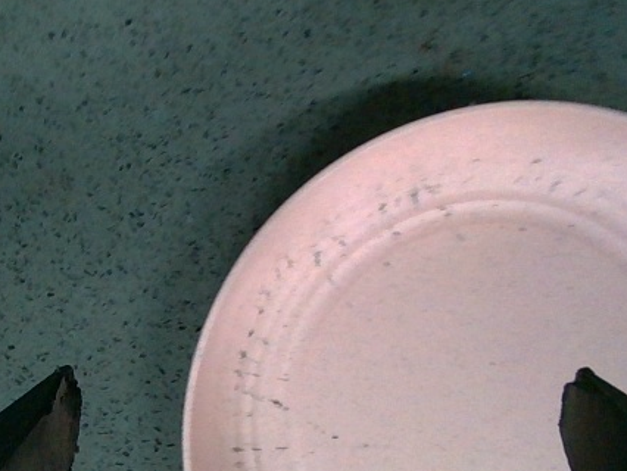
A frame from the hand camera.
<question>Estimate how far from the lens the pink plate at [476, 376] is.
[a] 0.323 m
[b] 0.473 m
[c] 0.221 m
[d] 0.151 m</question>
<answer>c</answer>
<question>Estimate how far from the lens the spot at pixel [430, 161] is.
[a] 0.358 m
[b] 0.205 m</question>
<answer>b</answer>
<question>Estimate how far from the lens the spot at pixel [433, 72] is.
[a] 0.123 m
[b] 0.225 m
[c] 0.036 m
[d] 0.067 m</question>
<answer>b</answer>
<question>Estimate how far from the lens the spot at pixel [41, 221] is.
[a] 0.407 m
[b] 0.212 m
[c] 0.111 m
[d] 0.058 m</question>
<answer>b</answer>
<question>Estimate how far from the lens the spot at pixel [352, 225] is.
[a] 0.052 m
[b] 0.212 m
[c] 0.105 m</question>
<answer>b</answer>
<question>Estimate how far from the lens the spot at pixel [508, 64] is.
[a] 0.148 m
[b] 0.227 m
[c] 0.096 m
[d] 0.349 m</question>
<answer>b</answer>
